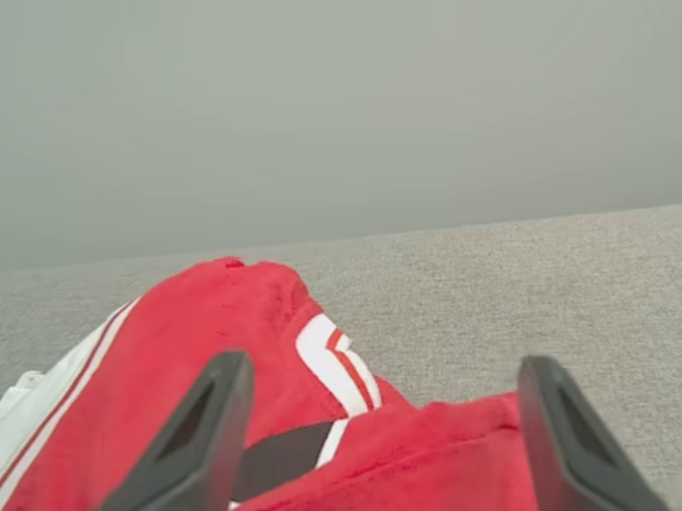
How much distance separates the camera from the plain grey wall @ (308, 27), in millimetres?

approximately 554 millimetres

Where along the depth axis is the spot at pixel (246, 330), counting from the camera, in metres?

approximately 0.22 metres

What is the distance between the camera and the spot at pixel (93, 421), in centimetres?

approximately 20 centimetres

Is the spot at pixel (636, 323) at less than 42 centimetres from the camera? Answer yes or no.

yes

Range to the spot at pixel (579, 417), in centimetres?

approximately 9 centimetres

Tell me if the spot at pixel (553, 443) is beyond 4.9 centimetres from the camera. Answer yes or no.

yes

